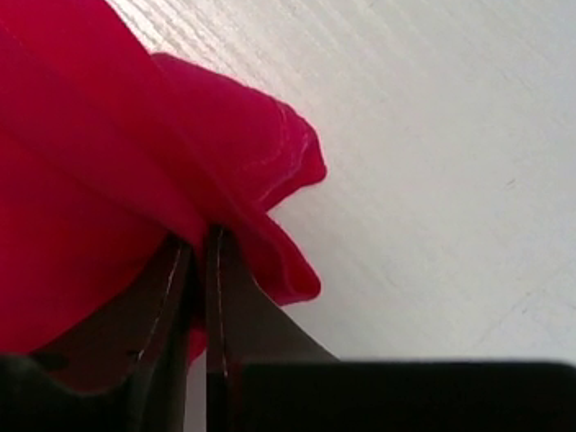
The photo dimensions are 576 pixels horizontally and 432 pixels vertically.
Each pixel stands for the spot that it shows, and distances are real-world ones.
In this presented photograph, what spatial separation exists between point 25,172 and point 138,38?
43mm

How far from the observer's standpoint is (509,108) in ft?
0.577

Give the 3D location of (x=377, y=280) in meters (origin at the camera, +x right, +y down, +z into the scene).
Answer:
(0.023, 0.017, 0.173)

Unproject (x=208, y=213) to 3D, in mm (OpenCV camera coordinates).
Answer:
(-18, -1, 146)

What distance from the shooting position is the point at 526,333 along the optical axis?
7.29 inches

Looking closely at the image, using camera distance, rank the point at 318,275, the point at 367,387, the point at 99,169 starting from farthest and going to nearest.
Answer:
the point at 318,275 > the point at 99,169 > the point at 367,387

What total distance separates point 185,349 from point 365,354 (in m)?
0.097

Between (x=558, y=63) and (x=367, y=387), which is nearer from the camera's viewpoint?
(x=367, y=387)

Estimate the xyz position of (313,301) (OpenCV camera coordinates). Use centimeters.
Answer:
(0.6, 2.2, 17.0)

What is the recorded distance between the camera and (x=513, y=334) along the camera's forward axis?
18.4 cm

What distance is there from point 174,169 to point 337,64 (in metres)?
0.052

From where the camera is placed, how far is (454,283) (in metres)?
0.178

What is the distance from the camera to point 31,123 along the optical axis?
0.440 ft

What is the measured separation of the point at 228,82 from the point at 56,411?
120 mm

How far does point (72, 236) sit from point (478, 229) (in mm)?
106

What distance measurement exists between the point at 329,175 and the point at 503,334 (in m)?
0.066

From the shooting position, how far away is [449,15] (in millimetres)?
169

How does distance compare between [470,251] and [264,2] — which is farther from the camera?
[470,251]

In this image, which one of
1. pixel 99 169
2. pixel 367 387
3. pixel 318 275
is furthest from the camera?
pixel 318 275

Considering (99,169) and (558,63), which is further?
(558,63)

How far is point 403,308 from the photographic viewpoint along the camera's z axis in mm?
176

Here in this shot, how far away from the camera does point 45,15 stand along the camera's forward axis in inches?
5.44

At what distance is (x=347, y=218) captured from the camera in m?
0.169
